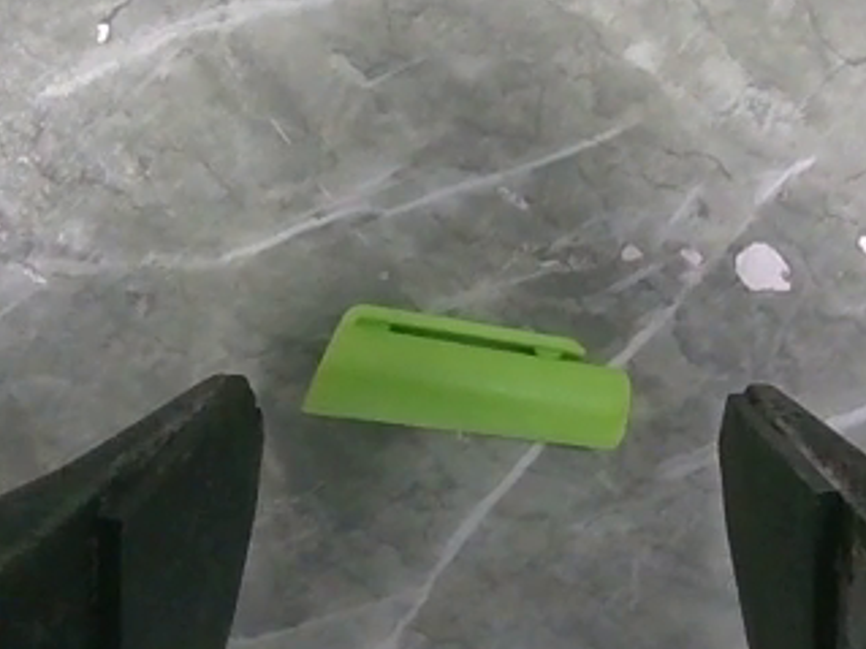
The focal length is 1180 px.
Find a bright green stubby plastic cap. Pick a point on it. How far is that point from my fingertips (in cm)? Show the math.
Where the fingertips would meet: pixel (488, 415), depth ~ 14.9 cm
Bright green stubby plastic cap: pixel (468, 378), depth ~ 15.2 cm
Forward = object depth - fingertip depth = 15.2 - 14.9 = 0.3 cm
Right of the fingertips ~ -0.3 cm
Down from the fingertips ~ -0.4 cm
Total distance = sqrt(forward**2 + right**2 + down**2) = sqrt(0.3**2 + (-0.3)**2 + (-0.4)**2) = 0.6 cm
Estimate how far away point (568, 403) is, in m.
0.15
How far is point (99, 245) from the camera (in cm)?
15.3
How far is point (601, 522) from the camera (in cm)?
17.0
